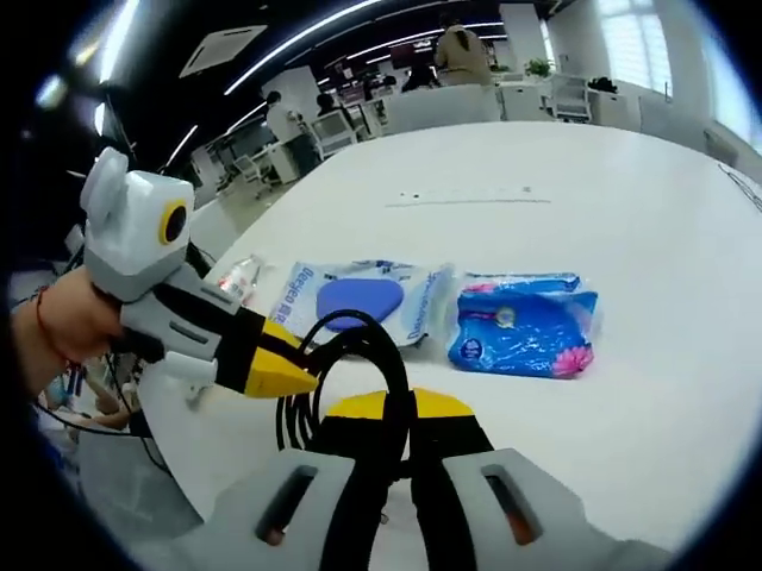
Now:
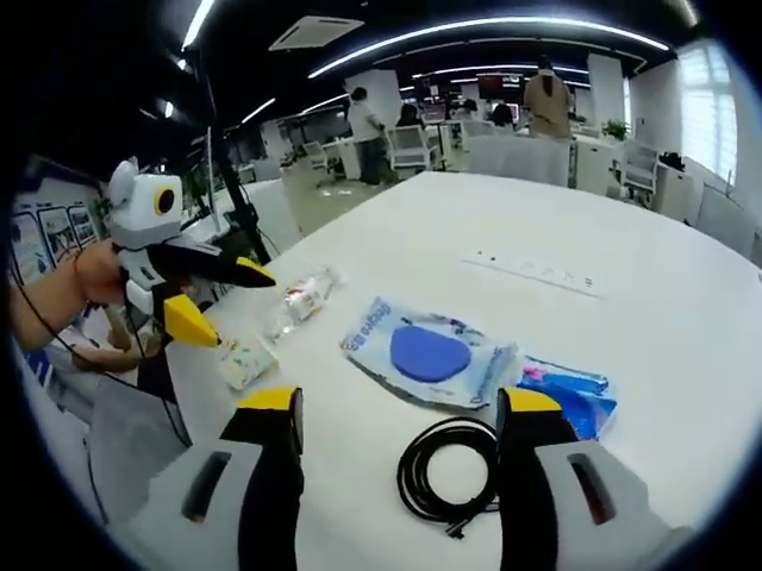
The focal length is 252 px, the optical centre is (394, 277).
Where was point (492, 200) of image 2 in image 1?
[413, 150]
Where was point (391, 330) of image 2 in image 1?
[315, 290]
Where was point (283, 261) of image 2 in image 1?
[217, 264]
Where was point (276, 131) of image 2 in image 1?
[207, 157]
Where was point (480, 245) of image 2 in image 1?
[403, 188]
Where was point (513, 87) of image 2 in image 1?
[426, 50]
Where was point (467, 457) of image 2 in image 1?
hidden
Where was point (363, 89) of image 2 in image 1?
[276, 91]
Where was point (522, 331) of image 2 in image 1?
[458, 251]
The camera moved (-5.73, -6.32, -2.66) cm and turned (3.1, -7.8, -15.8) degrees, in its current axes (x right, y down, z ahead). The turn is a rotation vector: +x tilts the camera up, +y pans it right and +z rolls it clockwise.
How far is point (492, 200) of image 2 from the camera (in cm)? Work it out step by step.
Same point in image 1: (413, 150)
Lens distortion: too large to triangulate
Depth ≈ 70.7 cm
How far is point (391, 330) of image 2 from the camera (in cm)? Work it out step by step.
Same point in image 1: (315, 290)
Lens distortion: small
Corrected for the turn = (315, 290) rotated by (-3.1, 7.8, 15.8) degrees = (348, 286)
Shift in y = 286 − 330 = -44 px
Pixels from centre = 286 − 277 = 9 px
Depth = (focal length × move down − pixels from centre × move ahead) / shift = (252 × (-6.32) − 9 × (-2.66)) / (-44) = (-1592.64 − (-23.94)) / (-44) = -1568.7 / (-44) = 35.7 cm
